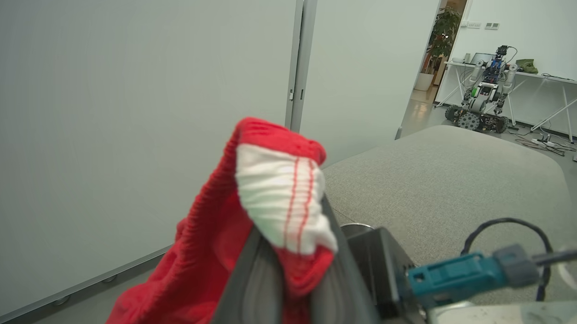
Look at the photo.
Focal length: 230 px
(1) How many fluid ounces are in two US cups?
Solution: Two US cups hold 16 US fluid ounces.
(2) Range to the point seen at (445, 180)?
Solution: 0.54 metres
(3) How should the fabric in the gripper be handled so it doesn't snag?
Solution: Lift it slowly and keep loose folds clear.
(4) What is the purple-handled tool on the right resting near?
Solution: The tool's handle is teal rather than purple, and it lies near a black cable.
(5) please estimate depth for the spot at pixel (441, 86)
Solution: 3.56 metres
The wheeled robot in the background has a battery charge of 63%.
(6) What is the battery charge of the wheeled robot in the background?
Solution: The wheeled robot's battery charge is 63%.
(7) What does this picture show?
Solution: A gripper holds a red and white piece of fabric near a grey speckled surface, with a teal-handled tool to the right and a wheeled robot in the background.
